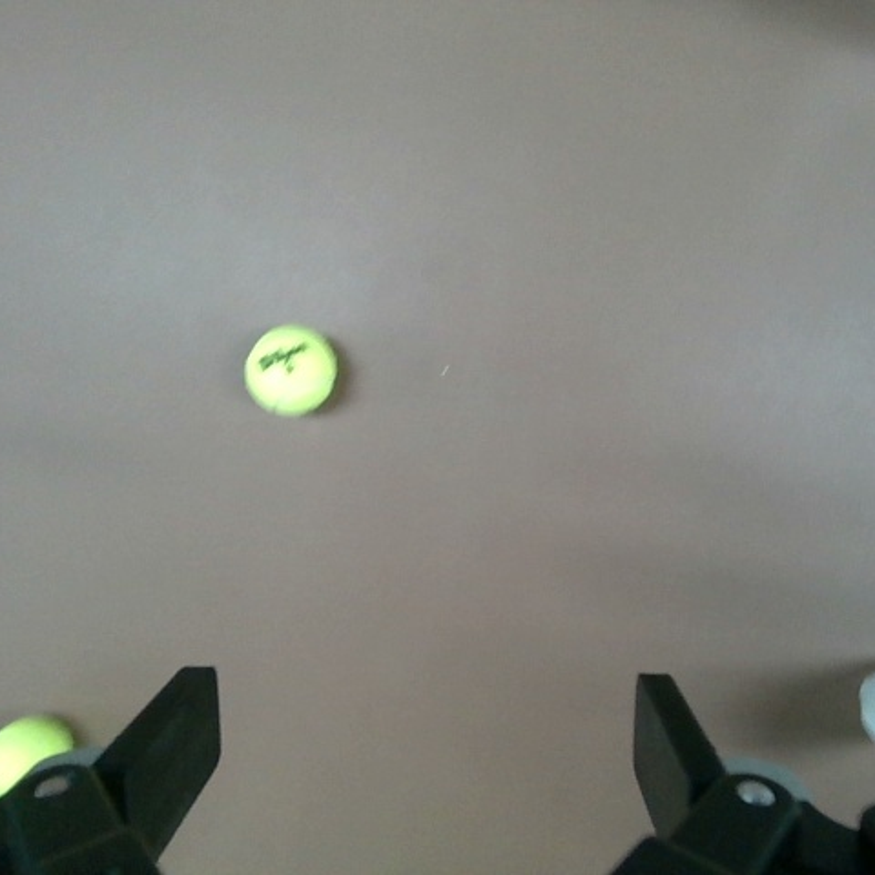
vertical offset, wrist-cam image, gripper line to the ball at column 290, row 369
I need it in m. Use a full sentence.

In the gripper's frame, the ball at column 290, row 369 sits relative to its pointing line, up or down, at 0.087 m up.

In the photo, does the ball at column 290, row 369 appear to the left of the hand? True or false?

true

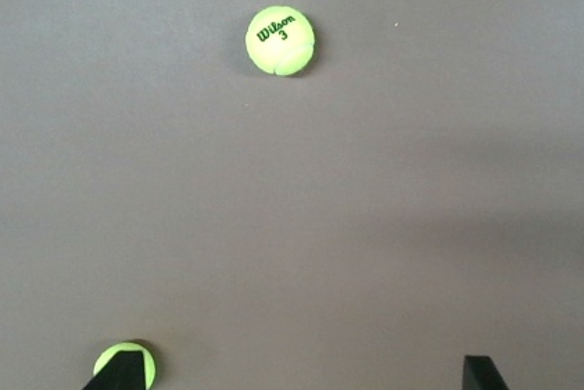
vertical offset, wrist-cam image, gripper line to the ball at column 280, row 40
I need it in m. Use a full sentence.

In the gripper's frame, the ball at column 280, row 40 sits relative to its pointing line, up or down, at 0.167 m up.

In the photo, does the ball at column 280, row 40 appear to the left of the hand? True or false?

true

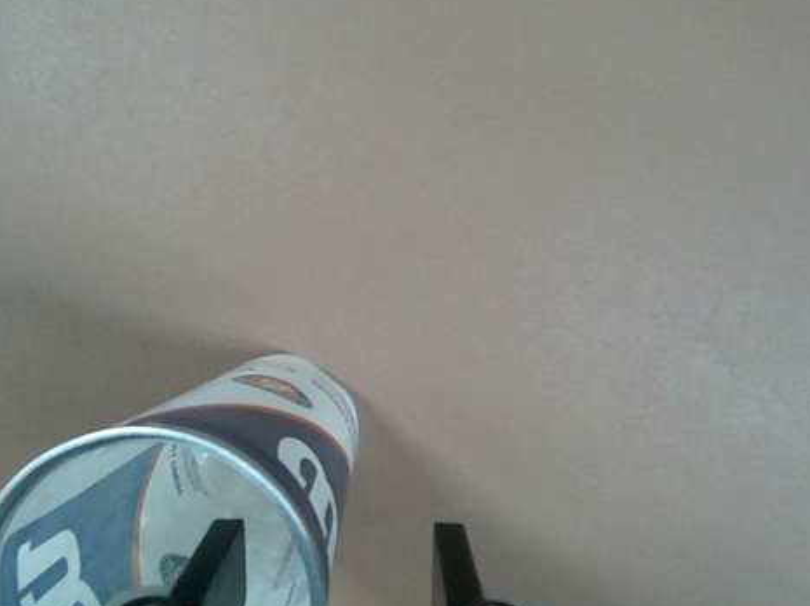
vertical offset, wrist-cam image, gripper line to the can at column 98, row 523
I need it in m. Use a full sentence.

In the gripper's frame, the can at column 98, row 523 sits relative to its pointing line, up or down, at 0.007 m up.

In the photo, does the can at column 98, row 523 appear to the left of the hand? True or false?

true

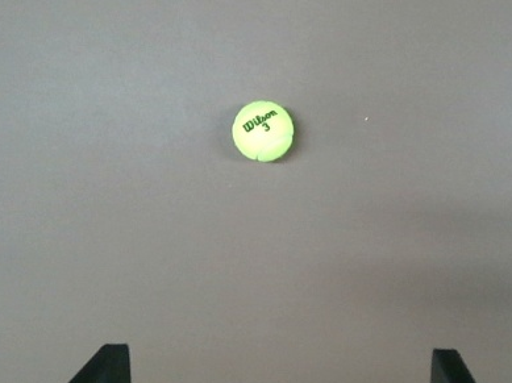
vertical offset, wrist-cam image, gripper line to the ball at column 263, row 129
I need it in m. Use a full sentence.

In the gripper's frame, the ball at column 263, row 129 sits relative to its pointing line, up or down, at 0.087 m up.

In the photo, does the ball at column 263, row 129 appear to the left of the hand? True or false?

true

